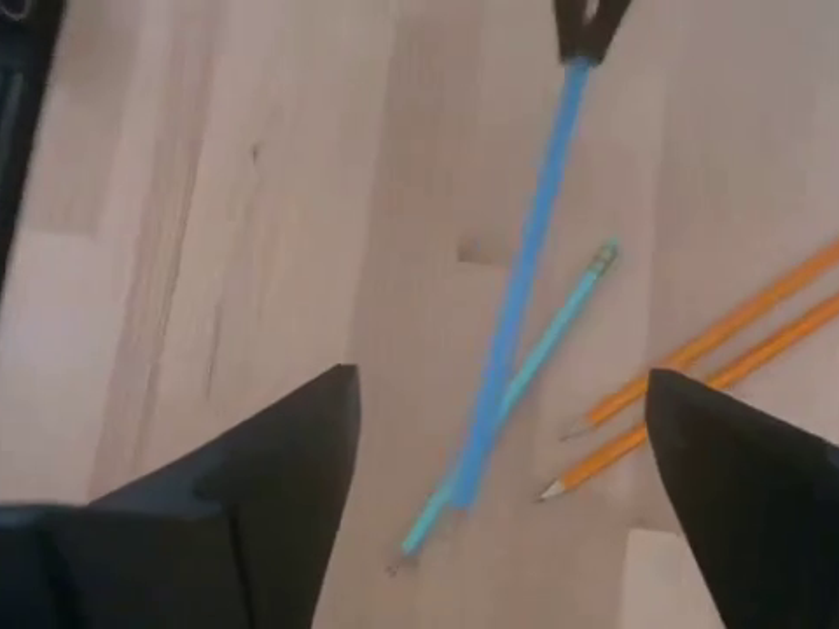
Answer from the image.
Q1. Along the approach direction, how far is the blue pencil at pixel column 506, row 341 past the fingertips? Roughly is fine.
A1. roughly 6 inches

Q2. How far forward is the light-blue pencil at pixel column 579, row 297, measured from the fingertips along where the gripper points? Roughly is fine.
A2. roughly 6 inches

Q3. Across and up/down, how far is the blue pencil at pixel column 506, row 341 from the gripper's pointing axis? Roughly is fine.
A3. right 1 inch, then down 2 inches

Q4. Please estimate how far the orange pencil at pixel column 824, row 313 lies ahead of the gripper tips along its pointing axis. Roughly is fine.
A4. roughly 6 inches

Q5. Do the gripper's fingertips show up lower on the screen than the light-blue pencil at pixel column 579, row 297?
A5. yes

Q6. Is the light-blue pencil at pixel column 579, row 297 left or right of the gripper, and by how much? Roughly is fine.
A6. right 2 inches

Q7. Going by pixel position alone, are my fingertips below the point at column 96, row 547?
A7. no

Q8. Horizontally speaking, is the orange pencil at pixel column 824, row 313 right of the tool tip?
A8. yes

